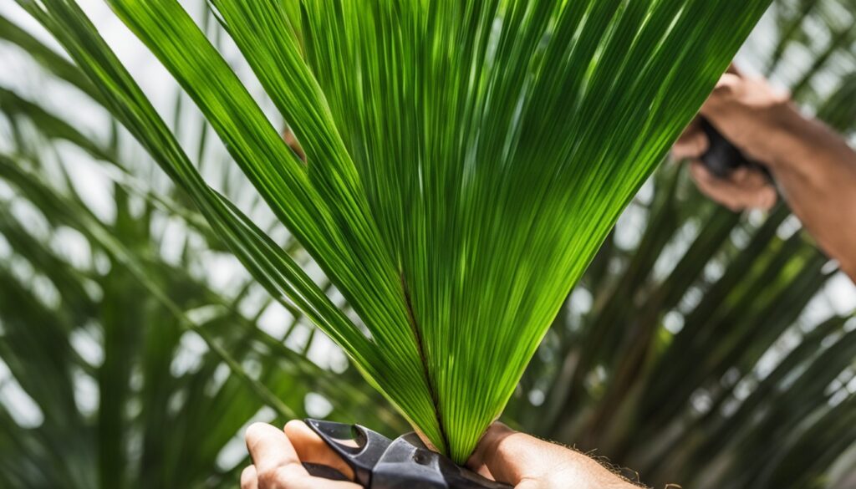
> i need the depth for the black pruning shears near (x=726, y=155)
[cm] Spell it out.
one hundred thirty-one centimetres
